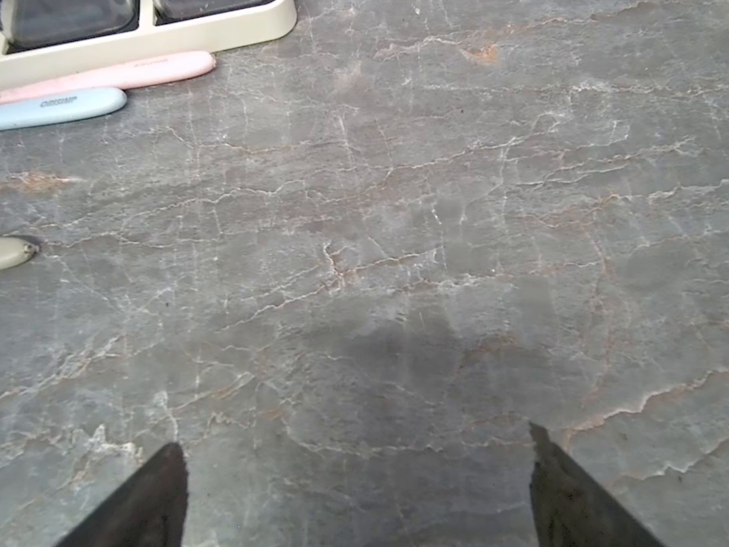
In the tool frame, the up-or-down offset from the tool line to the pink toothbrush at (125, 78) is 2.6 in up.
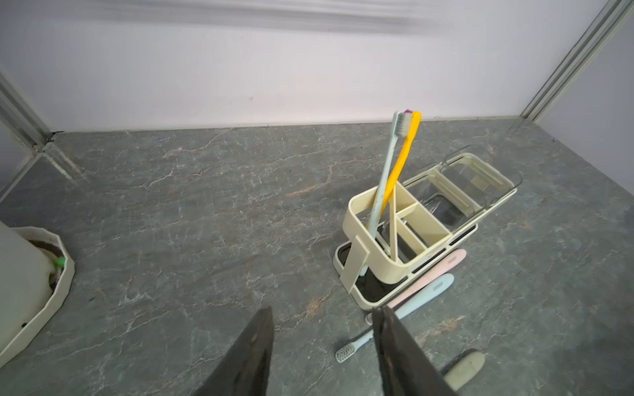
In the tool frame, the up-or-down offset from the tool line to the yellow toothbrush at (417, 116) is 2.2 in up.
